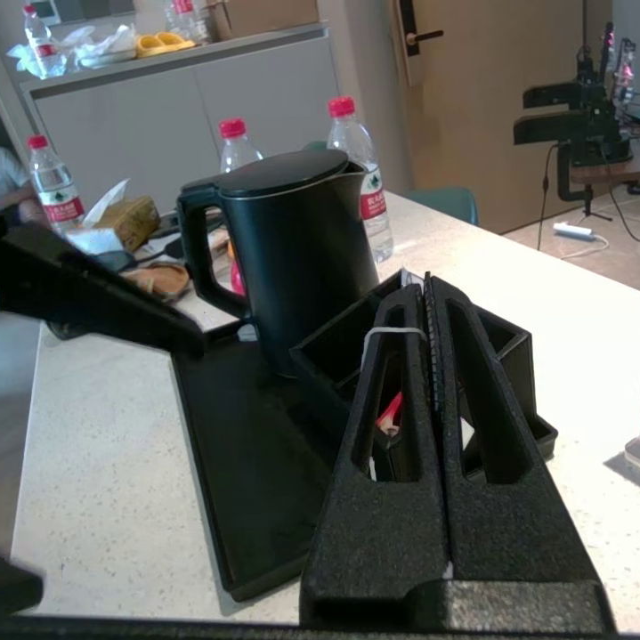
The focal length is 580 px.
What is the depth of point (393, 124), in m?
2.38
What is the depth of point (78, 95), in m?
1.83
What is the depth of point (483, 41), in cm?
234.6
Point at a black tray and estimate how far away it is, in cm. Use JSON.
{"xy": [262, 459], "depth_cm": 45.5}
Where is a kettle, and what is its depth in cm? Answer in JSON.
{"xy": [286, 198], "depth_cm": 46.4}
